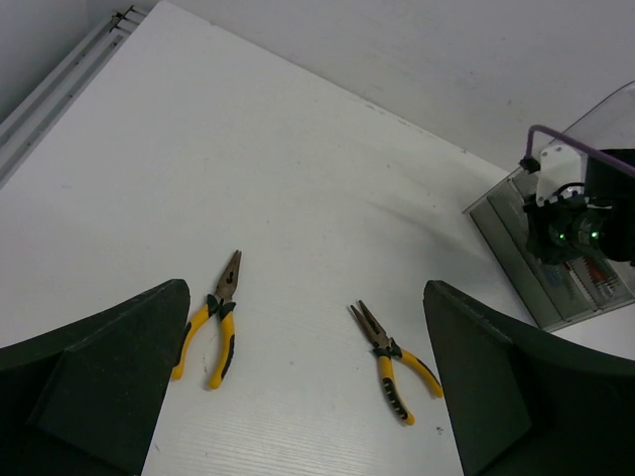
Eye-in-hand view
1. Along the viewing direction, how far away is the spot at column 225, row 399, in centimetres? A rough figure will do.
40 centimetres.
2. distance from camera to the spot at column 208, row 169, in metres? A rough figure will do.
0.54 metres.
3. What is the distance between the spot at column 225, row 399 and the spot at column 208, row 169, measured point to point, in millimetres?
296 millimetres.
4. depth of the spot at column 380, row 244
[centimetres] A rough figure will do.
60 centimetres.
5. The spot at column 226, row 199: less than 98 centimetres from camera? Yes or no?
Yes.
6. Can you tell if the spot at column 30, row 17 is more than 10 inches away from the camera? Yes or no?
Yes.
